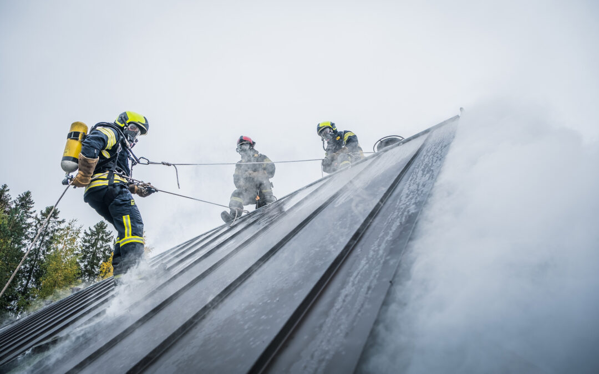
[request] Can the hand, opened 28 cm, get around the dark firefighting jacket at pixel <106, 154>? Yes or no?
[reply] No
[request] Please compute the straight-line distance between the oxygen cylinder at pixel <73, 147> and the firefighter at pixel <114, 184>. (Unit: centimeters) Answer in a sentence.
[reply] In the real scene, the oxygen cylinder at pixel <73, 147> and the firefighter at pixel <114, 184> are separated by 52.5 cm, point to point.
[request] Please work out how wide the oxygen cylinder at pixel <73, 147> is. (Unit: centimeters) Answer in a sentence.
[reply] The width of the oxygen cylinder at pixel <73, 147> is 16.0 cm.
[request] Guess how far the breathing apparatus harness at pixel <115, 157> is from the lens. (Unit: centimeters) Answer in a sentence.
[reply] From the viewpoint of this photo, the breathing apparatus harness at pixel <115, 157> is 372.2 cm away.
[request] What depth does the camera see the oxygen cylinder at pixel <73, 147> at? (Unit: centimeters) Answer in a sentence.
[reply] The oxygen cylinder at pixel <73, 147> is at a depth of 334.8 cm.
